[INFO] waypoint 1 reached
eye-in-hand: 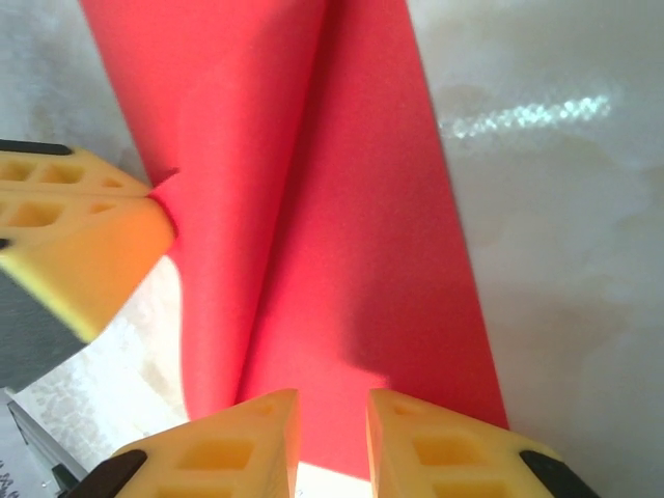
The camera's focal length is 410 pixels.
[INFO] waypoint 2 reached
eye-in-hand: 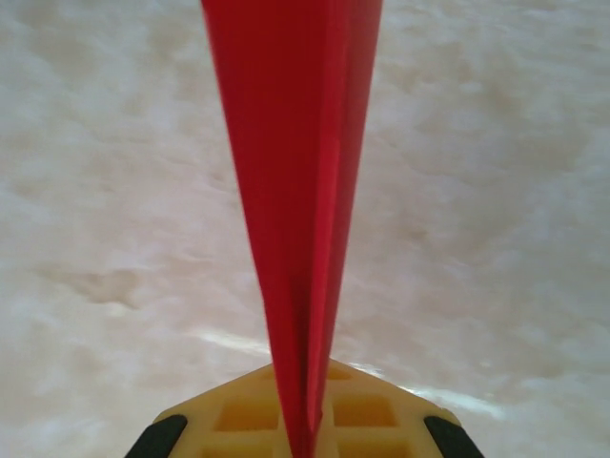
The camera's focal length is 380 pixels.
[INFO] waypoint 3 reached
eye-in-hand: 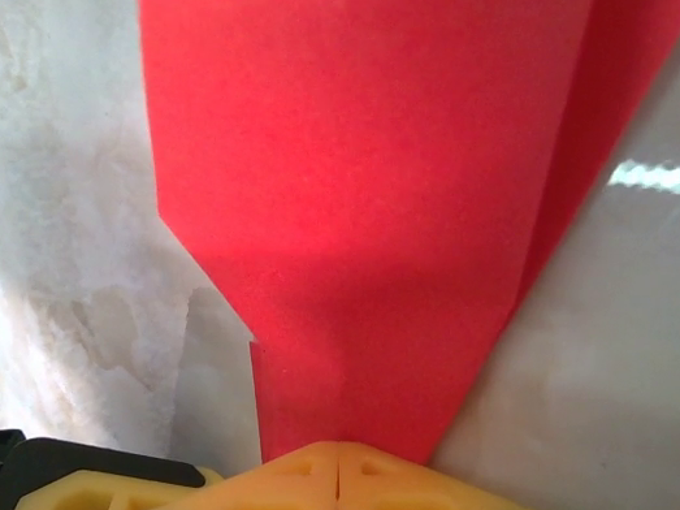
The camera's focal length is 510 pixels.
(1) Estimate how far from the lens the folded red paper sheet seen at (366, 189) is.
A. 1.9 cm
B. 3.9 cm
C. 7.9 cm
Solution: C
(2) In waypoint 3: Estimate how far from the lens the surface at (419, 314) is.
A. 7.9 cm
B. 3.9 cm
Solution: A
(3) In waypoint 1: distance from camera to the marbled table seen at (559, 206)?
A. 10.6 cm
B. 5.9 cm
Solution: B
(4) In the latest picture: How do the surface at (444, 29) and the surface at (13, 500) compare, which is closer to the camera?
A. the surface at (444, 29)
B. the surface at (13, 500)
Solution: A
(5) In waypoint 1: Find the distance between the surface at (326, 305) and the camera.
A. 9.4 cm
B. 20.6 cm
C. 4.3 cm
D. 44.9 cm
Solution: A
